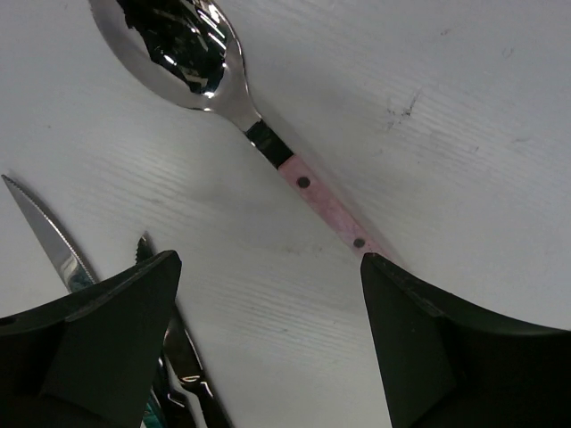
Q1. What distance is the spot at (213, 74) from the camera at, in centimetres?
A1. approximately 14.6 centimetres

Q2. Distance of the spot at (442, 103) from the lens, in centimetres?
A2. approximately 15.6 centimetres

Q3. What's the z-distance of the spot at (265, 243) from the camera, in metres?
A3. approximately 0.188 metres

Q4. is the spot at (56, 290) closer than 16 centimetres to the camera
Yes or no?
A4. no

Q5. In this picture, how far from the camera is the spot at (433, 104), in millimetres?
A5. approximately 157 millimetres

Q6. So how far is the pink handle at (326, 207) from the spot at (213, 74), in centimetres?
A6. approximately 8.1 centimetres

